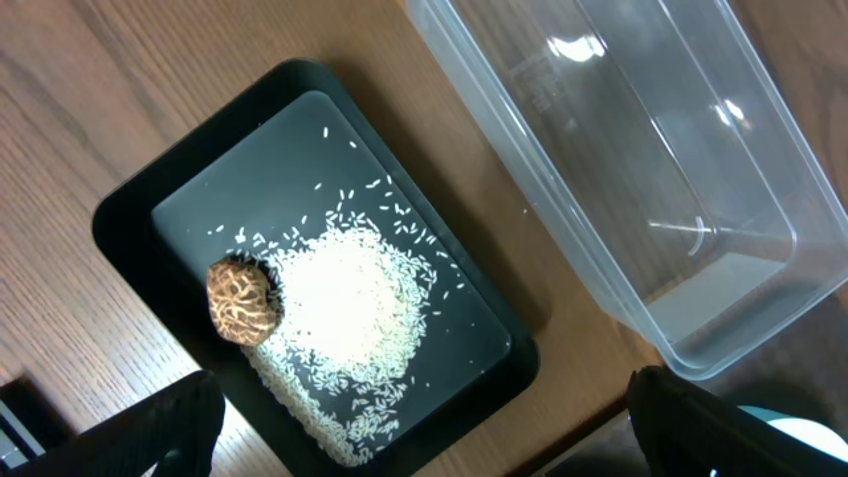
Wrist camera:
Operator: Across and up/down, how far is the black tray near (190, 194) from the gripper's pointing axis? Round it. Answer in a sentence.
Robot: It's 17 cm left and 4 cm down in the gripper's frame.
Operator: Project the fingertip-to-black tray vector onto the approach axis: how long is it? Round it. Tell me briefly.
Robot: 22 cm more.
